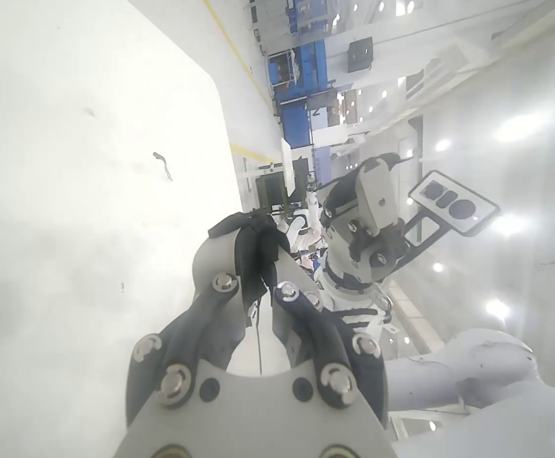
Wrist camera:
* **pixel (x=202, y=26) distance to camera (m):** 2.2
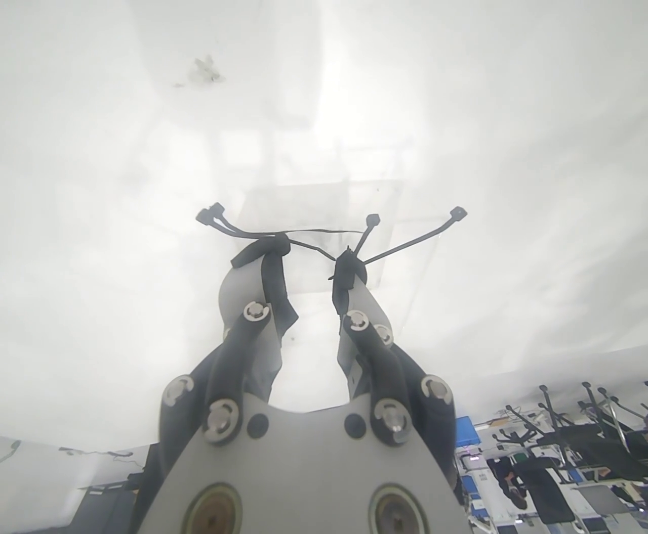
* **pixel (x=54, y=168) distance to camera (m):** 0.1
